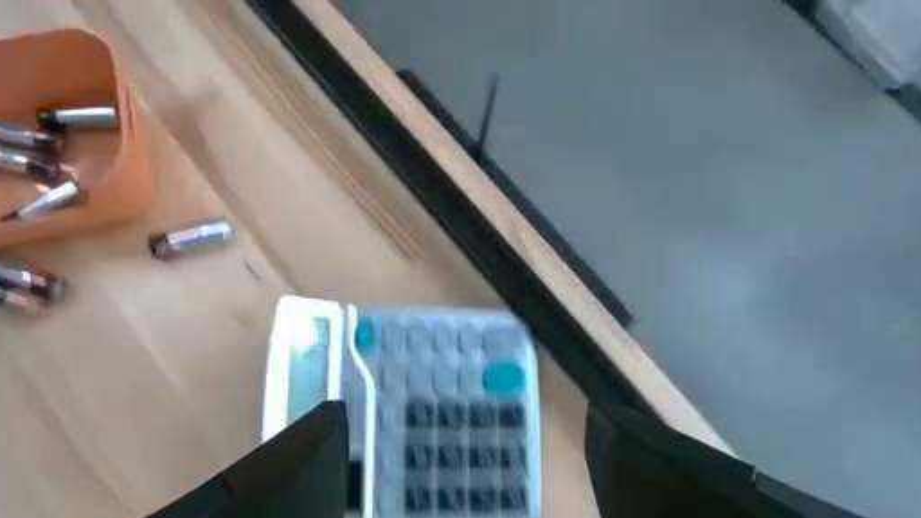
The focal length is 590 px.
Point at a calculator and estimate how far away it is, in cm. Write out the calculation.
Pixel: (429, 369)
Edges: (263, 410), (541, 430)
Span in the image = √((541 - 263)² + (430 - 410)²) = 279 px
Actual span ≈ 14.8 cm
Distance from the camera = focal length · actual span / span in the image = 590 · 14.8 / 279 = 31.3 cm
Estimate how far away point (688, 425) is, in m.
0.33
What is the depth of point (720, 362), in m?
1.25
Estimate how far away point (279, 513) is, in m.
0.07
